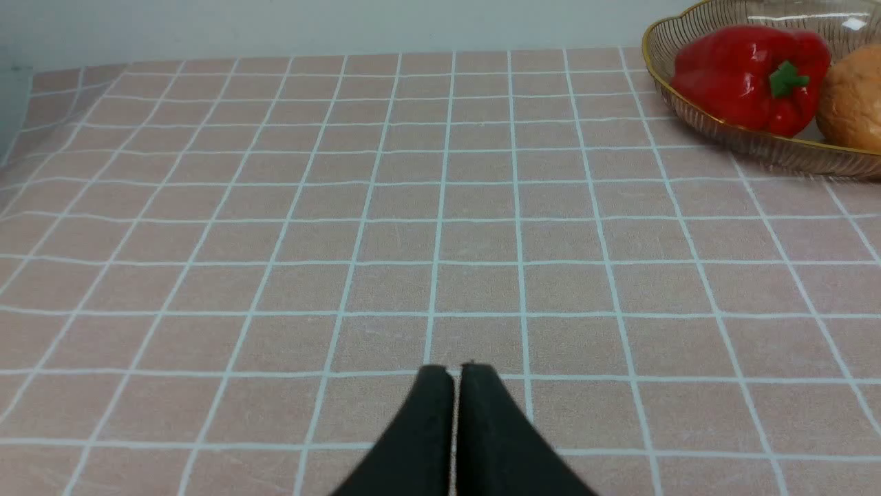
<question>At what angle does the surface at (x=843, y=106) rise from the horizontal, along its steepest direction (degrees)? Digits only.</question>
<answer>63</answer>
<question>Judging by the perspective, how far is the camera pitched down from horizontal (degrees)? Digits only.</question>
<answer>40</answer>
